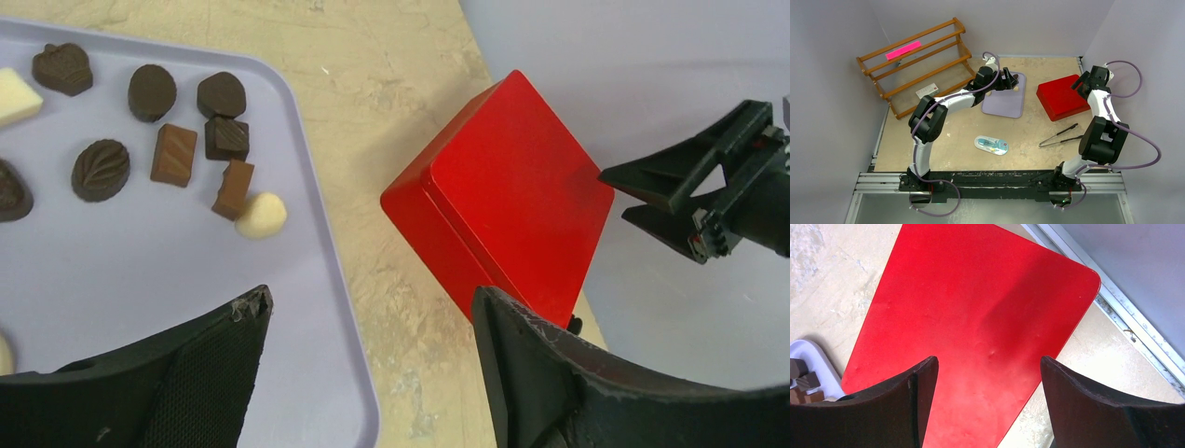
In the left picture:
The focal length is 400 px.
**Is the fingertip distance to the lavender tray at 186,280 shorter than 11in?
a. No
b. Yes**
b

